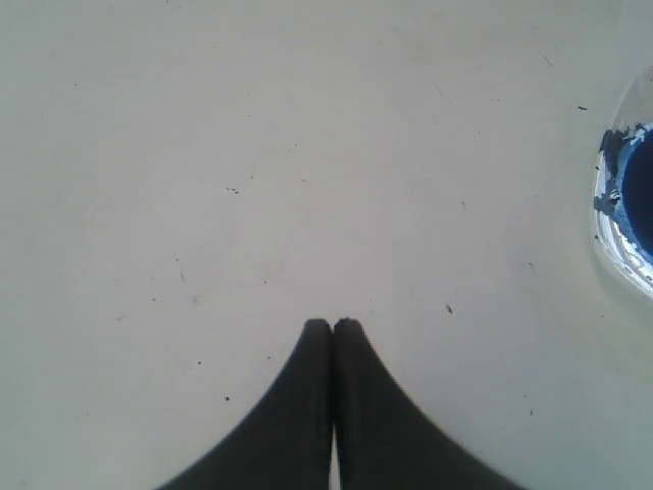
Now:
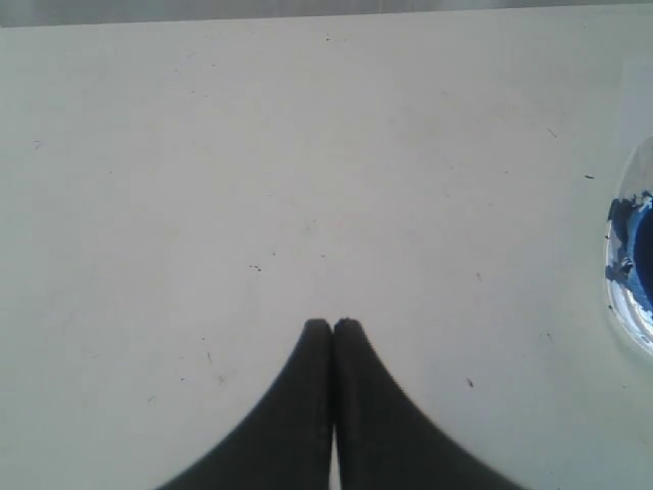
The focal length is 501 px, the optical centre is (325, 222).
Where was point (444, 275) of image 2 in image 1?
[428, 203]
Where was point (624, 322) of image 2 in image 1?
[610, 252]
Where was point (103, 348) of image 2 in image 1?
[69, 267]
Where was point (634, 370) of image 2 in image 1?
[614, 300]
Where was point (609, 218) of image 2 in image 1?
[601, 149]
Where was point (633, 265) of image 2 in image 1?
[620, 198]
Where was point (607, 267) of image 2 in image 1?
[595, 198]
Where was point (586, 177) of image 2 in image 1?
[579, 108]
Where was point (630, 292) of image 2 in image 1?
[616, 224]
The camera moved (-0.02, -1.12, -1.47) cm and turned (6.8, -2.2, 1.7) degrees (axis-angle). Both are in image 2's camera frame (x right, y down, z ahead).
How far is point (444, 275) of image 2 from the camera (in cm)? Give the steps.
Same point in image 1: (428, 203)
Lens distortion: small
With the camera's turn undone = (428, 203) rotated by (-6.8, 2.2, -1.7) degrees = (449, 259)
Parallax in y = 259 - 275 = -16 px
Pixels from centre = 259 - 222 = 37 px
Depth = (focal length * move down - pixels from centre * move ahead) / parallax = (501 * (-1.12) - 37 * (-1.47)) / (-16) = (-561.12 - (-54.39)) / (-16) = -506.73 / (-16) = 31.7 cm
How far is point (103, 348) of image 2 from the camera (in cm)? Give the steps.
Same point in image 1: (69, 267)
Lens distortion: small
With the camera's turn undone = (69, 267) rotated by (-6.8, 2.2, -1.7) degrees = (91, 334)
Parallax in y = 334 - 348 = -14 px
Pixels from centre = 334 - 222 = 112 px
Depth = (focal length * move down - pixels from centre * move ahead) / parallax = (501 * (-1.12) - 112 * (-1.47)) / (-14) = (-561.12 - (-164.64)) / (-14) = -396.48 / (-14) = 28.3 cm
